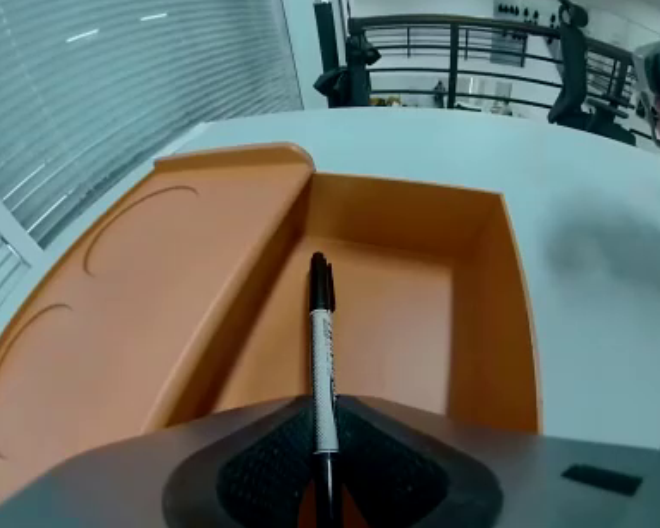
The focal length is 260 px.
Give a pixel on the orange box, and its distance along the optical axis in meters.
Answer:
(494, 331), 0.106 meters

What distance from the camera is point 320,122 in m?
0.410

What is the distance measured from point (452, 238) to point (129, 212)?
219mm

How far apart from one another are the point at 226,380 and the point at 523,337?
138mm

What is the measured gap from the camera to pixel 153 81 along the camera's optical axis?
0.447 meters

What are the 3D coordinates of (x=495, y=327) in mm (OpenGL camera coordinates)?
(75, -28, -105)

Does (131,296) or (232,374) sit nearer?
(131,296)

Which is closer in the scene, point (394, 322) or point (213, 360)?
point (213, 360)

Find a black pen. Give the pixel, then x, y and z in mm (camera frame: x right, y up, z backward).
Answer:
(322,377), at (-3, -52, -114)

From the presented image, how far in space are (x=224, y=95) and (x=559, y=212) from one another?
826mm

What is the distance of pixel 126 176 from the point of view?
0.442 metres

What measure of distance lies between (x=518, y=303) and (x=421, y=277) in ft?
0.247

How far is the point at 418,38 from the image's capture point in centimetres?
275.5

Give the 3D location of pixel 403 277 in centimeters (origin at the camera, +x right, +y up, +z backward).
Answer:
(4.7, -0.9, -16.5)

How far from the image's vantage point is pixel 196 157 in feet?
0.570

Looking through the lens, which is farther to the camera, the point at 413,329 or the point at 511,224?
the point at 413,329

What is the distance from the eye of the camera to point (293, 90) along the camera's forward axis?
0.998 m

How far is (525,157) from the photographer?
0.271m

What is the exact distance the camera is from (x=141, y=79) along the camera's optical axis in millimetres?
418
